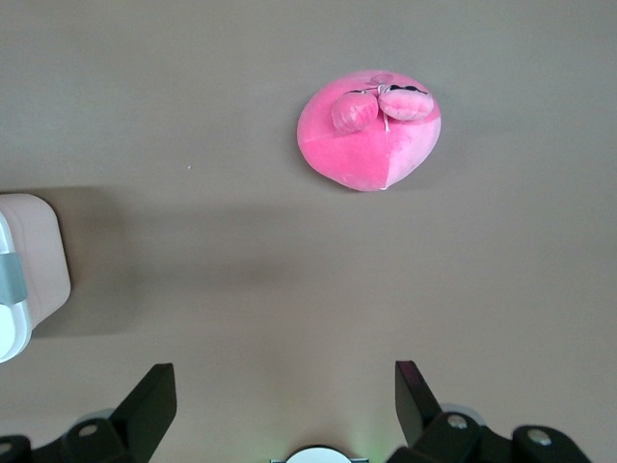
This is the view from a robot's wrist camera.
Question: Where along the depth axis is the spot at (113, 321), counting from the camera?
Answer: Roughly 64.6 cm.

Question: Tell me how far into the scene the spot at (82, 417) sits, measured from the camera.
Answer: Its depth is about 69.1 cm.

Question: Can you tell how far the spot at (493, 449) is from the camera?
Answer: About 9.9 cm from the camera.

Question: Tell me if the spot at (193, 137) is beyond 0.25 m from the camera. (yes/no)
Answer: yes

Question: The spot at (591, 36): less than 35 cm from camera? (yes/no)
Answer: no

